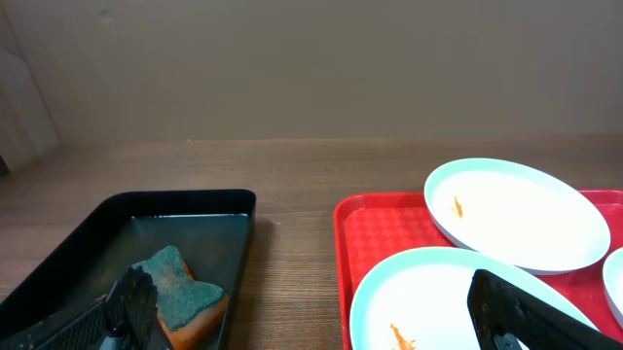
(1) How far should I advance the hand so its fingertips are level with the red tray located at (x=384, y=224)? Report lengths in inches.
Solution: 9.6 in
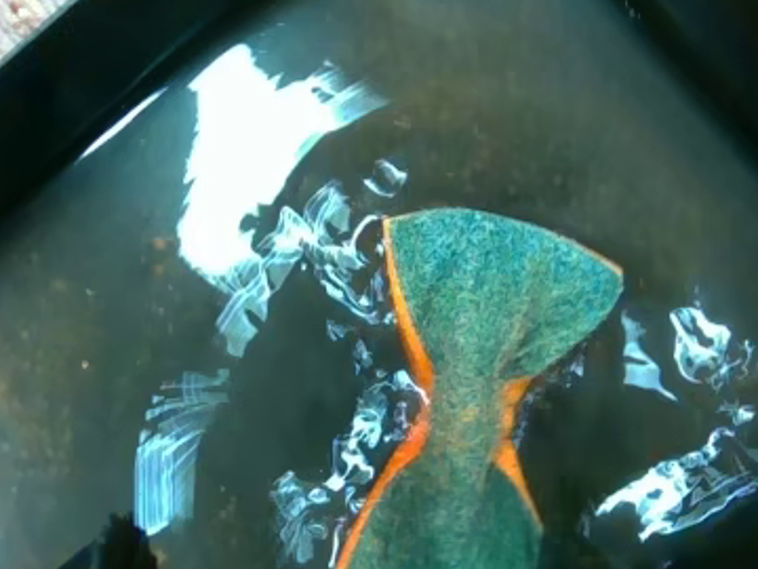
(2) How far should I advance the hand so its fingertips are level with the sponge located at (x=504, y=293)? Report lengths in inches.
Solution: 2.3 in
